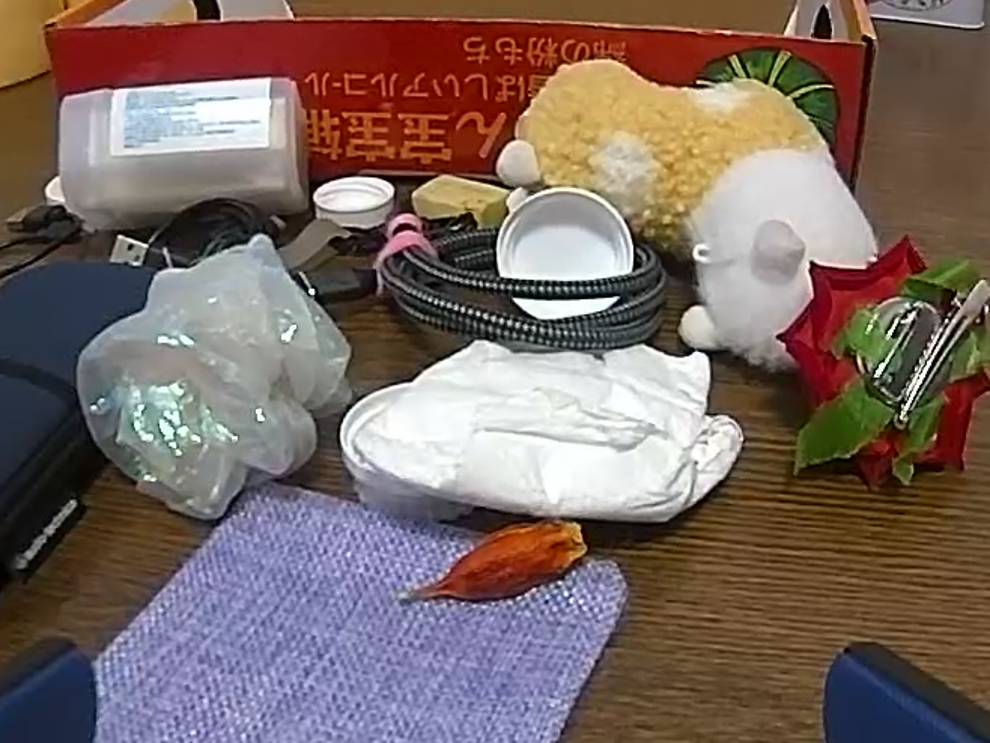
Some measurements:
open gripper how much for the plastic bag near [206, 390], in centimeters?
6.2

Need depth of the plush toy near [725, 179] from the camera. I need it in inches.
13.0

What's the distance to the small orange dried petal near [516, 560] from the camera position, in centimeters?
23.9

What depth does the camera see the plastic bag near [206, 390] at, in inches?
10.0

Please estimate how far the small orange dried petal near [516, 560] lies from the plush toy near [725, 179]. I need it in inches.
6.0

